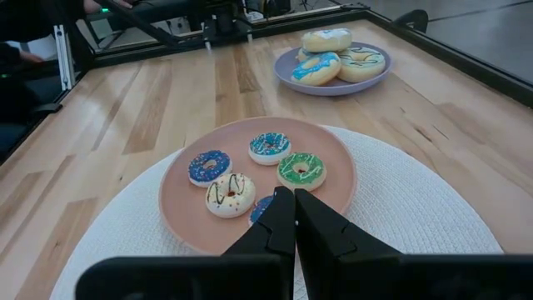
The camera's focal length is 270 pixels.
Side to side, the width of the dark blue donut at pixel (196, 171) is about 4 centimetres.
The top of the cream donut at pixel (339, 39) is 8 centimetres above the work surface.
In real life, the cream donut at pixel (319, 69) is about 7 centimetres long.
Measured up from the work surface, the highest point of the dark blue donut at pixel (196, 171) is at 2 centimetres.
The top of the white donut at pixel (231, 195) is 2 centimetres above the work surface.
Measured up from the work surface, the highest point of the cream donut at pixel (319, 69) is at 5 centimetres.
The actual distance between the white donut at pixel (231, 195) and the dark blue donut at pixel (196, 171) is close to 5 centimetres.
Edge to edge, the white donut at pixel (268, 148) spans 5 centimetres.
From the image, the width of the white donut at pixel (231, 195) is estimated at 5 centimetres.
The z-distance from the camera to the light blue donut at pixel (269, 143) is 31 centimetres.
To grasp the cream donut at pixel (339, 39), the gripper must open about 3 centimetres.
